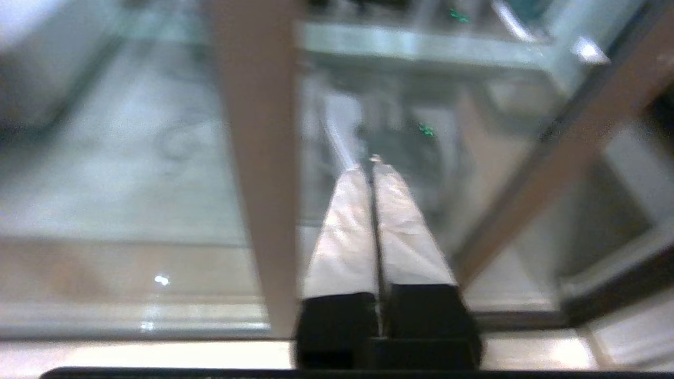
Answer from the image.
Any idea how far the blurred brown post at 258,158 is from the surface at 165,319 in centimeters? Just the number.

93.4

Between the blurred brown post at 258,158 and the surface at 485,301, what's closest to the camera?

blurred brown post at 258,158

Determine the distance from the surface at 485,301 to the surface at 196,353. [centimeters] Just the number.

98.6

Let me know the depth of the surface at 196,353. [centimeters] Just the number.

112.6

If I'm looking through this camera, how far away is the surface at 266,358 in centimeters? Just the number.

108.0

